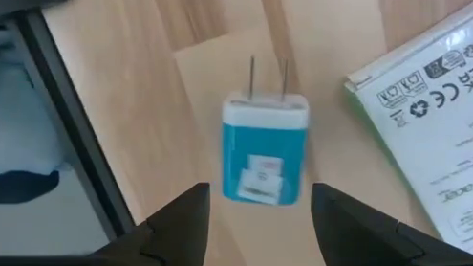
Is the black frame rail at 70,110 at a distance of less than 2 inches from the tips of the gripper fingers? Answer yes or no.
no
